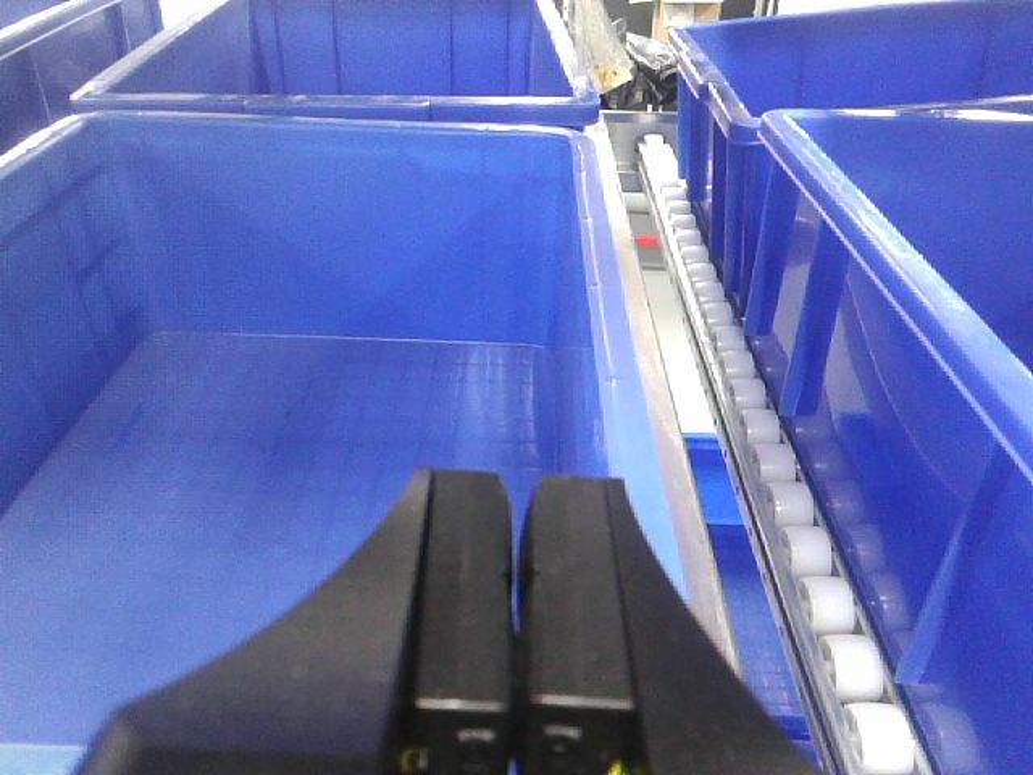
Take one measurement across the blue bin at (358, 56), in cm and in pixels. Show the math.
Physical span ~ 34.6 cm
Edge pixels: (141, 49), (576, 65)
Span in the image = sqrt((576 - 141)**2 + (65 - 49)**2) = 435 px
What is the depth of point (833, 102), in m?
0.859
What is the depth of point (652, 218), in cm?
89.1
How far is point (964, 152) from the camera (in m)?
0.540
